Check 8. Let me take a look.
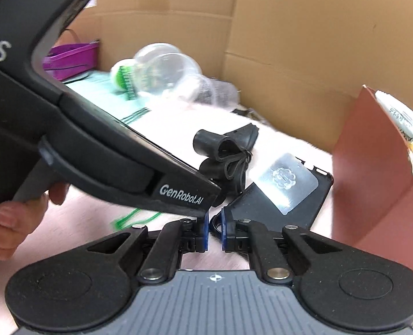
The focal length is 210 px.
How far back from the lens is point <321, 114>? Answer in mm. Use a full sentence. In this image, the depth of point <321, 114> is roughly 387 mm.
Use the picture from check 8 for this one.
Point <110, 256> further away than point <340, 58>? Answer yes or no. no
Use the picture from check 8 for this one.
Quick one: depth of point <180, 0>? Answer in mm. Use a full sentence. The camera is separated from point <180, 0> by 398 mm.
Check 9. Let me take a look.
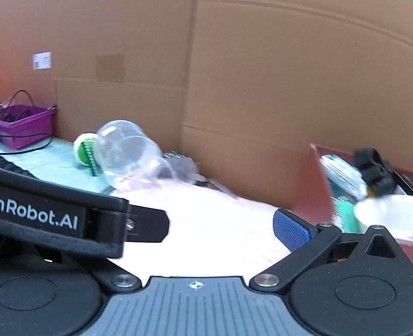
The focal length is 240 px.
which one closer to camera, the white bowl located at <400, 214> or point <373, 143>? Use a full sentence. Of the two, the white bowl located at <400, 214> and point <373, 143>, the one nearest the camera is the white bowl located at <400, 214>.
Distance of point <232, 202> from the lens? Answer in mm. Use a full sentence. Point <232, 202> lies at roughly 366 mm from the camera.
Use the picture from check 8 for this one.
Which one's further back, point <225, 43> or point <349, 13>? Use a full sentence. Comparing point <225, 43> with point <349, 13>, the object at greater depth is point <225, 43>.
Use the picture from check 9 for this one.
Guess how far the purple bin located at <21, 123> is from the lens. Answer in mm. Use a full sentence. The depth of the purple bin located at <21, 123> is 411 mm.
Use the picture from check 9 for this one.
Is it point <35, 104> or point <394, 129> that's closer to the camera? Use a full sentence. Comparing how far point <35, 104> and point <394, 129> are from the camera, the nearer is point <394, 129>.
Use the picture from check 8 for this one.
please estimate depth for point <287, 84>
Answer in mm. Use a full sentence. The range from the camera to point <287, 84> is 387 mm.
